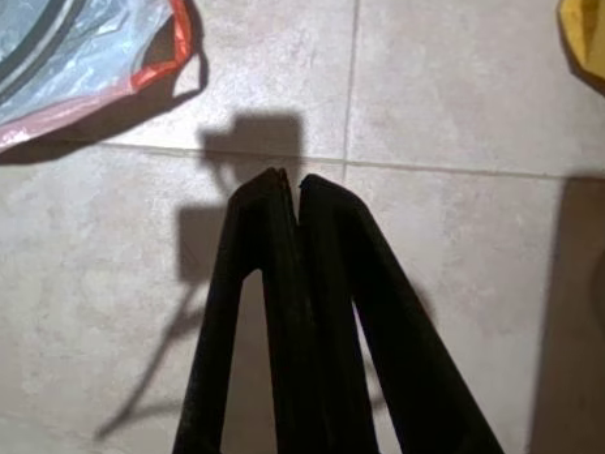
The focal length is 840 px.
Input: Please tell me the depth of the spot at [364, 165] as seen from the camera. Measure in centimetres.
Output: It's 68 centimetres away.
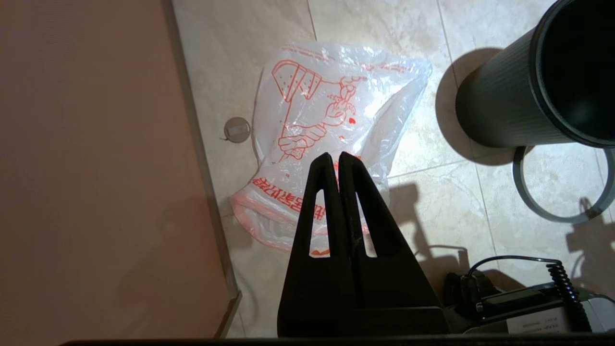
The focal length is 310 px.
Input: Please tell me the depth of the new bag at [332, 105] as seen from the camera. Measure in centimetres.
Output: It's 65 centimetres away.
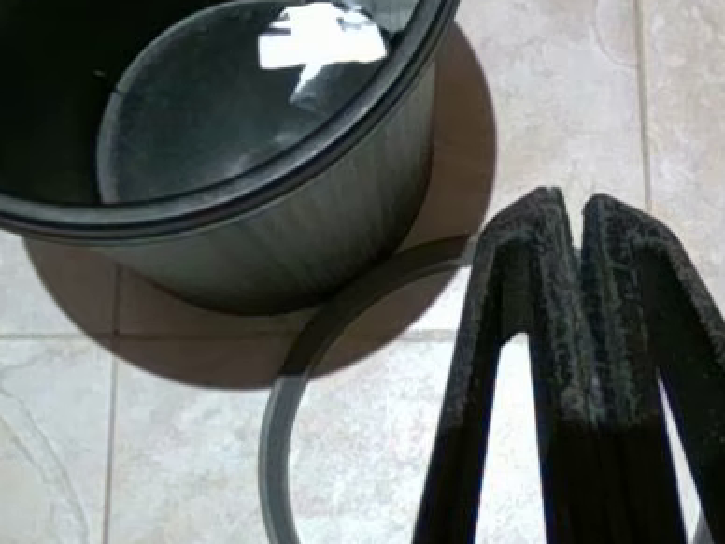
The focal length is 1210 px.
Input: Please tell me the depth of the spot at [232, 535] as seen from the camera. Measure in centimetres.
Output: It's 66 centimetres away.
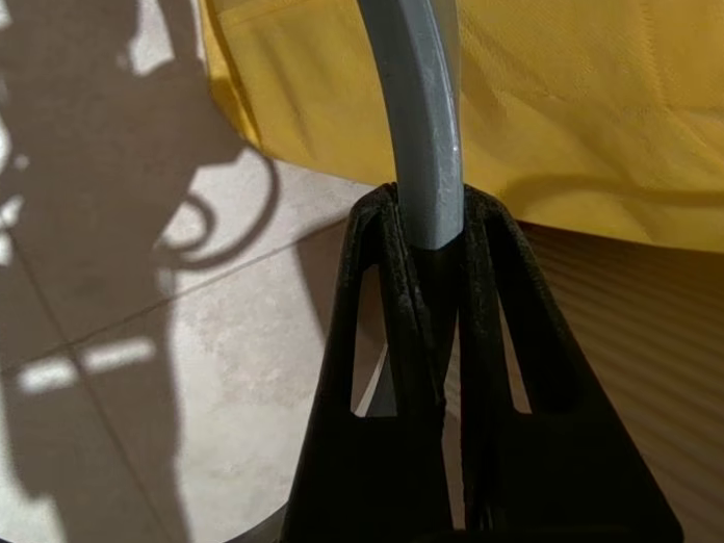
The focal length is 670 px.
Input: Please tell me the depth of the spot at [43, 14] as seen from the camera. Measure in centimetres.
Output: It's 41 centimetres away.
